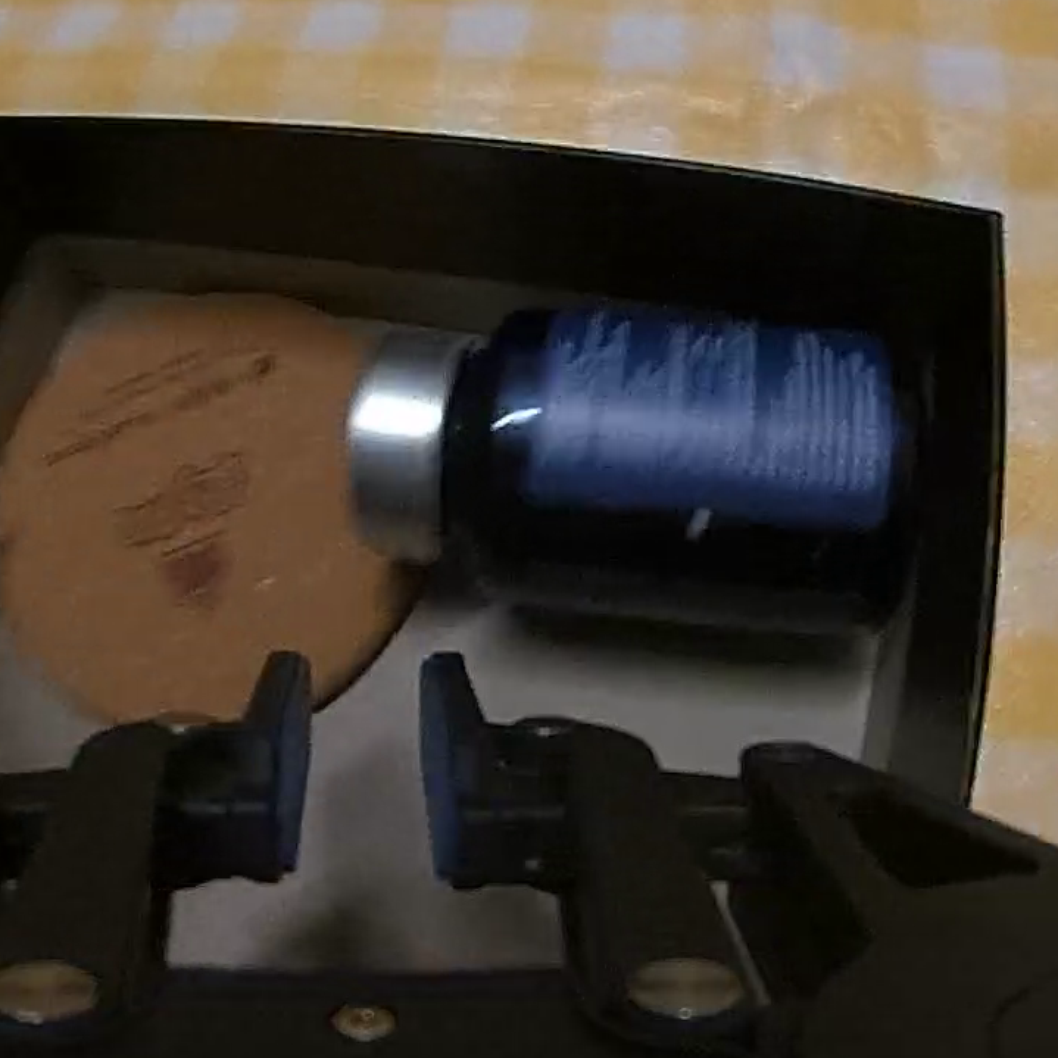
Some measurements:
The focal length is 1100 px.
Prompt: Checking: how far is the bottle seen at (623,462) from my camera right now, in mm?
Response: Maybe 165 mm.

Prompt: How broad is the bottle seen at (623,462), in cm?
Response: Around 5.0 cm across.

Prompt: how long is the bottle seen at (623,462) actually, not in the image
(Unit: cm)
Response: That's around 9.1 cm.

